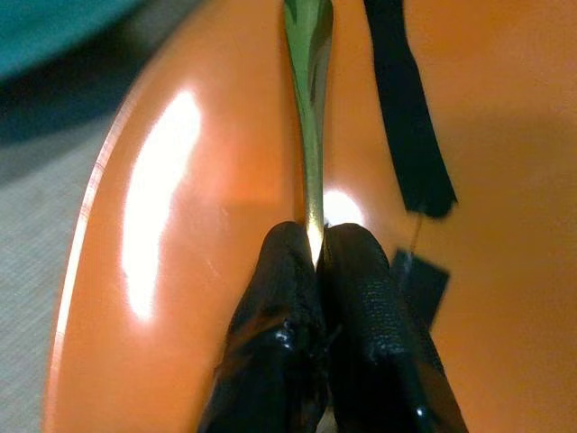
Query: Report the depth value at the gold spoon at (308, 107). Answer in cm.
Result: 11.1
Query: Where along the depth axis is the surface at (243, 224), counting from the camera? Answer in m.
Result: 0.104
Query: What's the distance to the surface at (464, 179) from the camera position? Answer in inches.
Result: 4.4
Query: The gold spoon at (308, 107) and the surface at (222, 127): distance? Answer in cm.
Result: 2.7
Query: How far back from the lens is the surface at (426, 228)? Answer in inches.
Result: 4.2
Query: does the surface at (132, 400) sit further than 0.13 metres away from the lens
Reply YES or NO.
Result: NO
